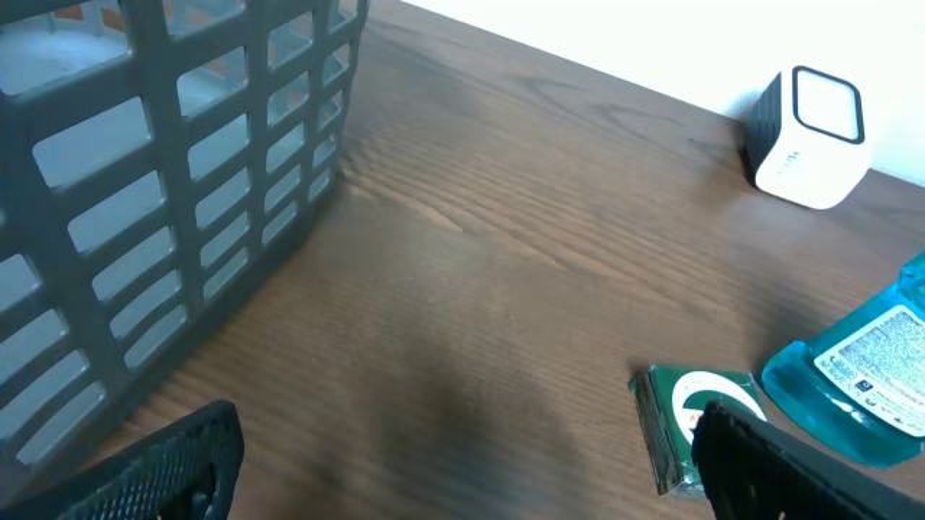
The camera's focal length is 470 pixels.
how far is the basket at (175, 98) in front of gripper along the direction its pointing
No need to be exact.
Something like 2 inches.
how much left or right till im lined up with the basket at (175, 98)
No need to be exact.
I'd say 3 inches left.
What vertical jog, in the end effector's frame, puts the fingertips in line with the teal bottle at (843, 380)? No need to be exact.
It's 4 inches down.
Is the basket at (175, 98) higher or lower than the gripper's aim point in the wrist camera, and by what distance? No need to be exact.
Should be 2 inches up.
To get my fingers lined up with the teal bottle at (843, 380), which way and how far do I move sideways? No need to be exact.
Should be 8 inches right.
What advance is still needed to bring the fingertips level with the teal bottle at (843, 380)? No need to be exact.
About 5 inches, forward only.
